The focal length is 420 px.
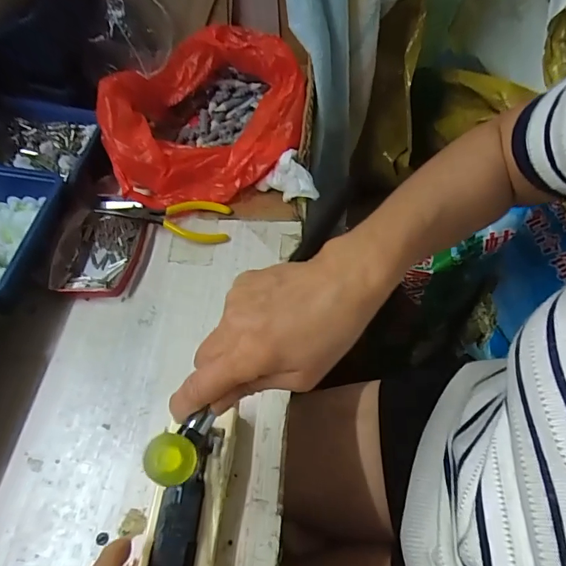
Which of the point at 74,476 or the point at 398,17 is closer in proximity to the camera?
the point at 74,476

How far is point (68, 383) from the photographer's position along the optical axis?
343 millimetres

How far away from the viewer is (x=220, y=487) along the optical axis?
0.898 feet

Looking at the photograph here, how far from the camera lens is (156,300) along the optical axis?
38.7 centimetres

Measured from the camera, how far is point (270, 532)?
27.7 centimetres

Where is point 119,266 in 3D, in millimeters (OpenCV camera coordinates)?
(-157, -16, 406)

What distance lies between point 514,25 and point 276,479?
0.639 meters

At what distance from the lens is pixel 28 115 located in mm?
489

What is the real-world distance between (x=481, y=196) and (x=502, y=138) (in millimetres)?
43

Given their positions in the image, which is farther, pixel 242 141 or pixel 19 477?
pixel 242 141

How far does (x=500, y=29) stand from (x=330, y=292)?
0.567 meters

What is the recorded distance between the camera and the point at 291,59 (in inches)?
17.80

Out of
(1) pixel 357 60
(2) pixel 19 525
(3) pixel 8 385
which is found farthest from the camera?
(1) pixel 357 60

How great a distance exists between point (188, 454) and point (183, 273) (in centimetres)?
22.3

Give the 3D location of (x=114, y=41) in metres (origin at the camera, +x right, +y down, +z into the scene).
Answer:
(-0.191, -0.274, 0.479)

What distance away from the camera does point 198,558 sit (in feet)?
0.824

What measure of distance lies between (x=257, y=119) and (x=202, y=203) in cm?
10.9

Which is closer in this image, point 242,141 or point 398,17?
point 242,141

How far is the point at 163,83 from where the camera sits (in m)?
0.507

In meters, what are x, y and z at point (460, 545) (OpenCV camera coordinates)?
(0.105, 0.155, 0.249)

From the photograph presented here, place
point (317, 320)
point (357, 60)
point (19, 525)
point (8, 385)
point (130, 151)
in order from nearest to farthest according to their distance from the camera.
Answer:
1. point (317, 320)
2. point (19, 525)
3. point (8, 385)
4. point (130, 151)
5. point (357, 60)

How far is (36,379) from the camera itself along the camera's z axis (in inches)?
14.21

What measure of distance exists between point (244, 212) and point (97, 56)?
9.94 inches
